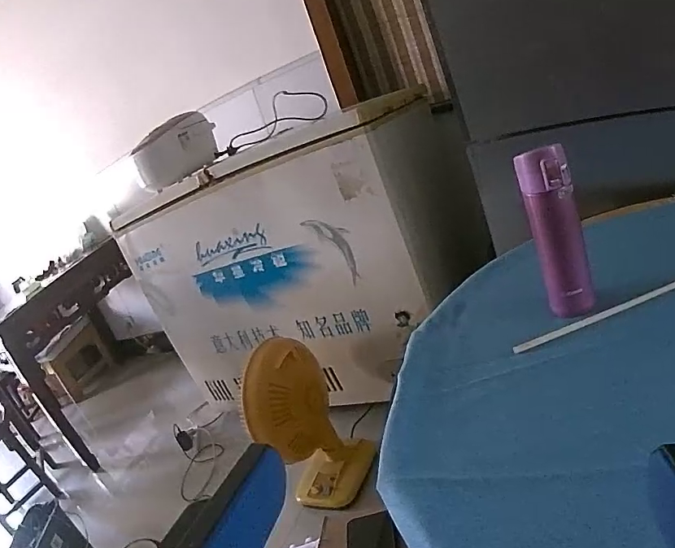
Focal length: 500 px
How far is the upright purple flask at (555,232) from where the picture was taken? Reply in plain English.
Close to 0.54 m.
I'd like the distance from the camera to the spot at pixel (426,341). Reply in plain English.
I'd estimate 0.67 m.
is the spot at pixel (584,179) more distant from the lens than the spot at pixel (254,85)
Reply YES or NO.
NO
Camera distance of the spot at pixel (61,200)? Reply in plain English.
Depth: 2.82 m.
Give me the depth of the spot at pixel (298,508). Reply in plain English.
Its depth is about 1.32 m.
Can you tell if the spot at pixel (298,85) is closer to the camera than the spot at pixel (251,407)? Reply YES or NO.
NO
